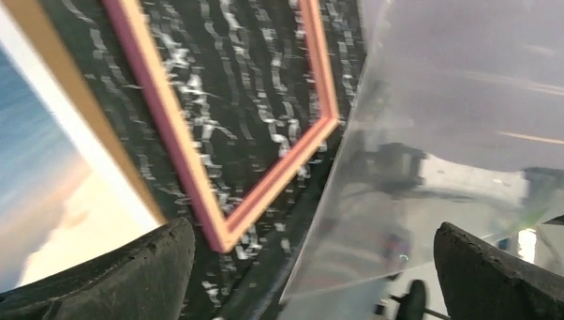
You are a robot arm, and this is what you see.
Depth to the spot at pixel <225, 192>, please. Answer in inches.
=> That's 19.4 in.
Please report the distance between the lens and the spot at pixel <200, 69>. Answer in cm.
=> Around 44.6 cm.
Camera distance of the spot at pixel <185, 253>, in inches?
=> Close to 5.5 in.
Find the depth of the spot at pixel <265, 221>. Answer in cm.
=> Somewhere near 56.8 cm.
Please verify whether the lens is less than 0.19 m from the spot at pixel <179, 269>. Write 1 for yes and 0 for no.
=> 1
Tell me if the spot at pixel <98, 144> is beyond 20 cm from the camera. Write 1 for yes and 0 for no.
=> 1
